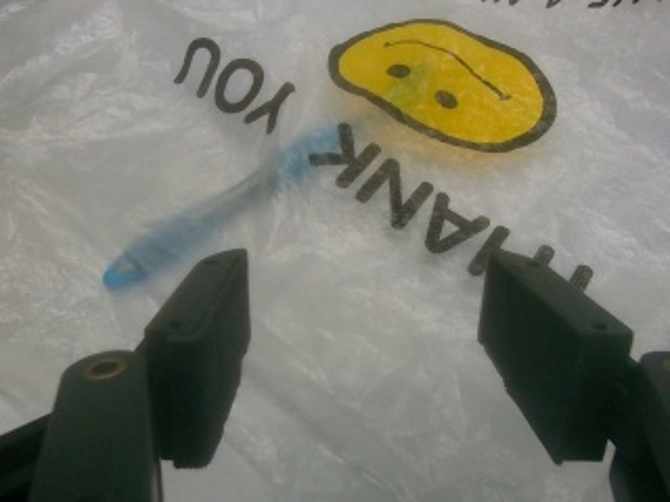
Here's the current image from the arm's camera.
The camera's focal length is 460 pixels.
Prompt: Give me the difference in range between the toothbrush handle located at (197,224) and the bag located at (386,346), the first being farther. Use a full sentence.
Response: Along the optical axis, the toothbrush handle located at (197,224) lies beyond the bag located at (386,346) by 25 millimetres.

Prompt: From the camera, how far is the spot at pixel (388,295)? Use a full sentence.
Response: The camera is separated from the spot at pixel (388,295) by 179 millimetres.

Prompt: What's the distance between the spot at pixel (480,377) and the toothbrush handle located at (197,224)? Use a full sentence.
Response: The toothbrush handle located at (197,224) lies at a distance from the spot at pixel (480,377) of about 127 millimetres.

